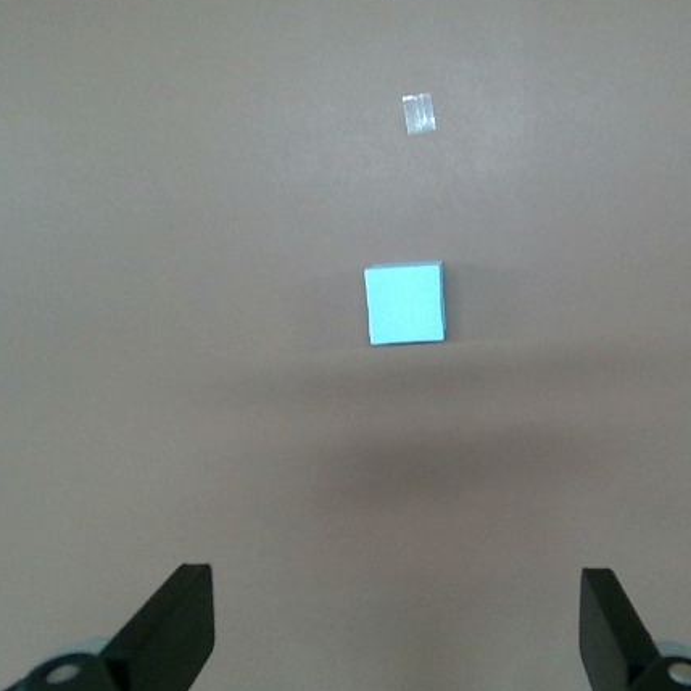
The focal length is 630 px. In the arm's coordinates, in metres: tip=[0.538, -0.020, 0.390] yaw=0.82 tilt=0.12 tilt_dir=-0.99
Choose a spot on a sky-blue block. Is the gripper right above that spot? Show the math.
Sky-blue block: pixel (403, 292)
Where the gripper would land: (437, 333)
Gap right in the image ≈ -0.026 m
Gap up in the image ≈ 0.033 m
Image right, in the arm's axes = (cos(yaw), sin(yaw)) = (cos(0.82), sin(0.82)) = (0.682, 0.731)
Image up, in the arm's axes = (-sin(yaw), cos(yaw)) = (-0.731, 0.682)
Move = gap right × image right + gap up × image up = -0.026 × (0.682, 0.731) + 0.033 × (-0.731, 0.682) = (-0.042, 0.004) m
New position = tip + move = (0.538, -0.020) + (-0.042, 0.004) = (0.496, -0.016) m
Length of the move = √((-0.042)² + 0.004²) = 0.042 m
Lined up (within 0.02 m)? 0.042 ≥ 0.02, so no
